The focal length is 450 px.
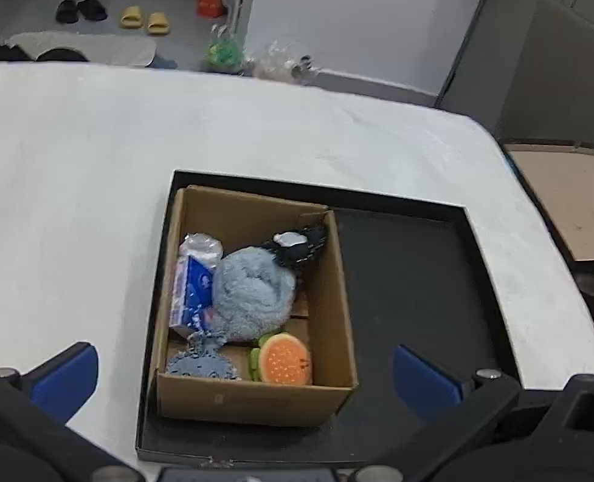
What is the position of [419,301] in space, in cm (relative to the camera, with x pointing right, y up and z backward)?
(14.8, -7.2, -53.0)

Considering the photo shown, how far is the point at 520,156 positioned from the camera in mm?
845

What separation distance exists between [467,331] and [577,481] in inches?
19.70

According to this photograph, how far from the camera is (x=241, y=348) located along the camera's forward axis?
410 millimetres

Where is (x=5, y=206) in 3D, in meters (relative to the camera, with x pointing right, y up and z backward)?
(-0.351, 0.043, -0.468)

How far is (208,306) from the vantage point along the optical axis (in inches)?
15.99

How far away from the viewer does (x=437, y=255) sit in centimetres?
58.7

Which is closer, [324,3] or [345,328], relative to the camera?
[345,328]

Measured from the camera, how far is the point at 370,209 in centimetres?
60.3

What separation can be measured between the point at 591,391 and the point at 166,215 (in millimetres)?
472

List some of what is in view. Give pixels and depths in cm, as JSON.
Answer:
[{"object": "black tray", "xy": [422, 283], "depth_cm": 55.0}, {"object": "blue plush toy", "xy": [252, 295], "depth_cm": 39.2}, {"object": "cardboard box", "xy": [341, 315], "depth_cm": 37.5}, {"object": "orange burger-like toy", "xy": [286, 360], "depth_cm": 38.4}, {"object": "tissue pack", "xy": [191, 292], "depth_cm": 39.1}]

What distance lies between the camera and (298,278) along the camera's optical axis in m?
0.481

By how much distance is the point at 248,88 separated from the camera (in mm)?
784

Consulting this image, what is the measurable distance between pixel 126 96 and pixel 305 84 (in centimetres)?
108.6

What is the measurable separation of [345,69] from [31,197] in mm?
1511

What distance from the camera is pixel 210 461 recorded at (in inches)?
13.16

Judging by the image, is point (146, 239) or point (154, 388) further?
point (146, 239)

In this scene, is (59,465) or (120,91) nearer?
(59,465)
